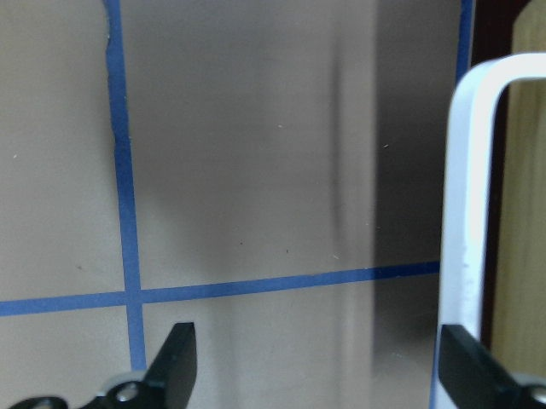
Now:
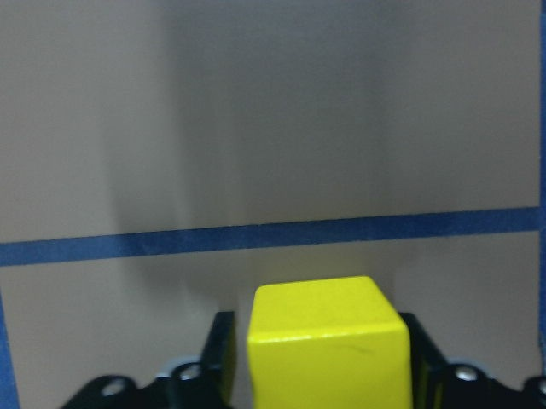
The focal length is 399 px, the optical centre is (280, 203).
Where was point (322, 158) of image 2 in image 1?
out of view
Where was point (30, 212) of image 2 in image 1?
out of view
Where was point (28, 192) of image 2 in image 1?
out of view
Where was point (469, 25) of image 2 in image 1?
out of view
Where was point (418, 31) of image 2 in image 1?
out of view
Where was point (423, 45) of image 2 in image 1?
out of view
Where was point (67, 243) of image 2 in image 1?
out of view
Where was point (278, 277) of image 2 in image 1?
out of view
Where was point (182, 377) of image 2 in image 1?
on the gripper
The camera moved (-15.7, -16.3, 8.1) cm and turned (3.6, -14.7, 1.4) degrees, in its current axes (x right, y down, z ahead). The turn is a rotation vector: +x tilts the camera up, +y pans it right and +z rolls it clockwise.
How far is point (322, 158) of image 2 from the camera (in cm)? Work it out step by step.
In image 1: out of view, so can't triangulate
Estimated depth: about 16.4 cm
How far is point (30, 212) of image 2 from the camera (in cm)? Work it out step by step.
In image 1: out of view, so can't triangulate
Estimated depth: about 16.7 cm
